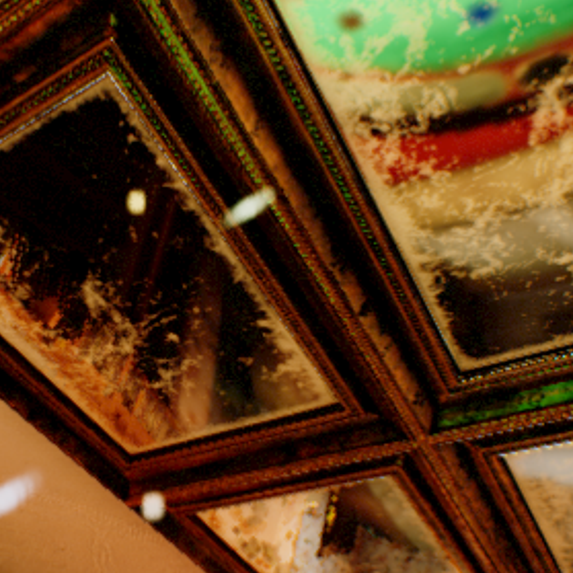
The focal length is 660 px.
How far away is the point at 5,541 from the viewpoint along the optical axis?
251 centimetres

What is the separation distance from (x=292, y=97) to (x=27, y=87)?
1.58 ft

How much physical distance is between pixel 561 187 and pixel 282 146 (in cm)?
52

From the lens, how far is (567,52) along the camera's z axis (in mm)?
1201

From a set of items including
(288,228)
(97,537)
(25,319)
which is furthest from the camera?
(97,537)

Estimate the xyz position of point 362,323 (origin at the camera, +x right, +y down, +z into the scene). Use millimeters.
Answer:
(152, 89, 1534)

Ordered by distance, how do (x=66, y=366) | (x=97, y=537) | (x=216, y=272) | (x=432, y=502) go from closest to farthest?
(x=216, y=272) < (x=66, y=366) < (x=432, y=502) < (x=97, y=537)

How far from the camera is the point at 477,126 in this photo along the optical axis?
1.28 meters

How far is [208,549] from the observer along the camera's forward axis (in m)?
2.40

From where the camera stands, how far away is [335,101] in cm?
124

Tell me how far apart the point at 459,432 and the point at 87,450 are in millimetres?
1073

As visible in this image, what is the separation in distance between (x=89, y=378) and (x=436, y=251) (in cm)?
95

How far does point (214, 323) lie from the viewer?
1609mm

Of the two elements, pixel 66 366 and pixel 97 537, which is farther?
pixel 97 537

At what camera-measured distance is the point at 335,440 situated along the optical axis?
188 cm

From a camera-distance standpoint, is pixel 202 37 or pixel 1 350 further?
pixel 1 350

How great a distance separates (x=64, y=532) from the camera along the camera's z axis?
243cm

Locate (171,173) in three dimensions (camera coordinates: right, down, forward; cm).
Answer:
(-24, -22, 132)

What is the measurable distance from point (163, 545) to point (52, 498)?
0.49 metres

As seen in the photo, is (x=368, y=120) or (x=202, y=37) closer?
(x=202, y=37)

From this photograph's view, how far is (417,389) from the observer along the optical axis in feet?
5.69

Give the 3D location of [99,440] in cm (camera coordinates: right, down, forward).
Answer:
(-58, 48, 192)

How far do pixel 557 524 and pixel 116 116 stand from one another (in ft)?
6.01
